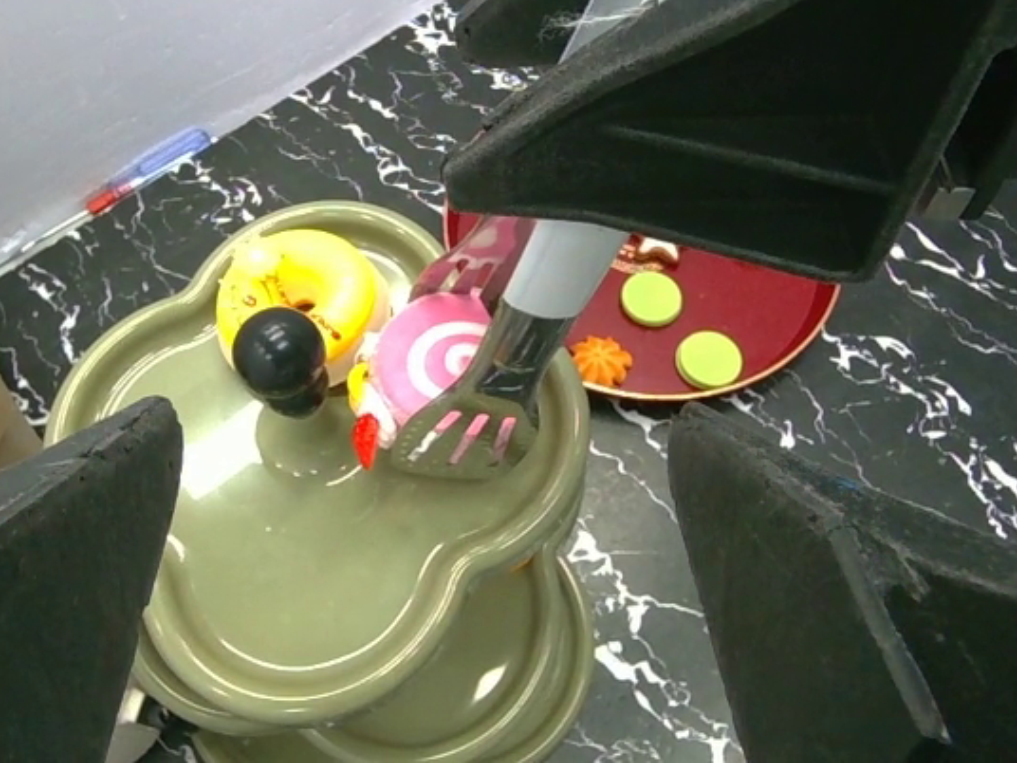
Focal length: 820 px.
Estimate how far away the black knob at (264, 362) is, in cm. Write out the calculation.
Real size ≈ 2.8 cm
Edges: (232, 362), (323, 362)
Size in the image = 323 - 232 = 91 px
Depth = focal length × real size / size in the image = 820 × 2.8 / 91 = 25.2 cm
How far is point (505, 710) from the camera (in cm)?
45.1
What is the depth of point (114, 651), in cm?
11.9
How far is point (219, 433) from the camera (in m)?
0.316
